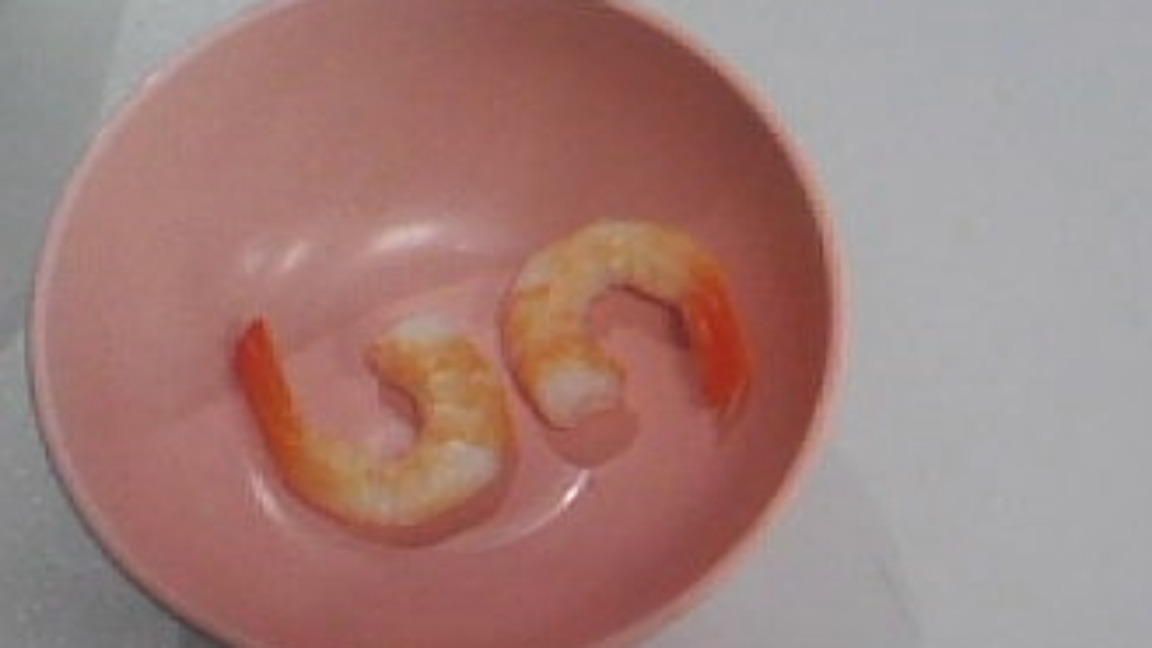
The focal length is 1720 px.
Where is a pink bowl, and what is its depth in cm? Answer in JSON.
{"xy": [376, 141], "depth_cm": 33.0}
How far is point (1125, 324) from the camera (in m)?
0.346
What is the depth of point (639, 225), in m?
0.333
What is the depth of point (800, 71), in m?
0.372
